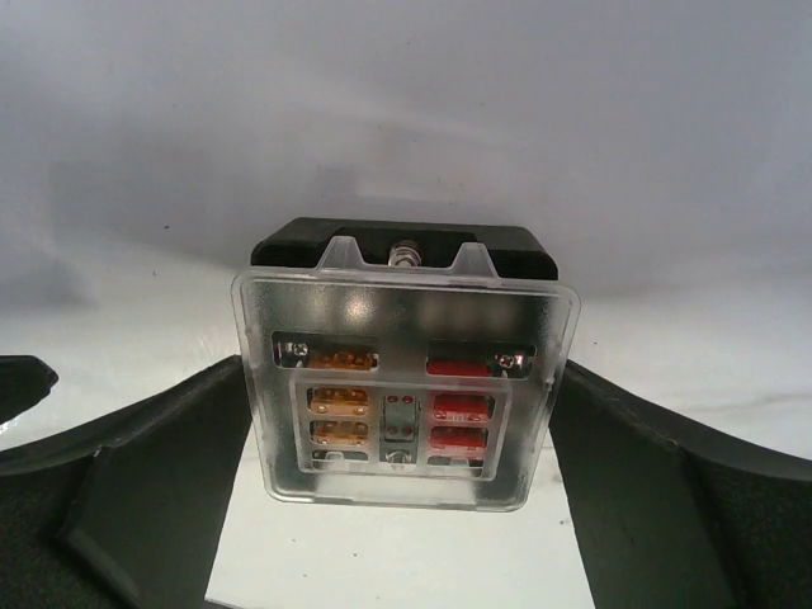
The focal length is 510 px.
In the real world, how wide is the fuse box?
~8.3 centimetres
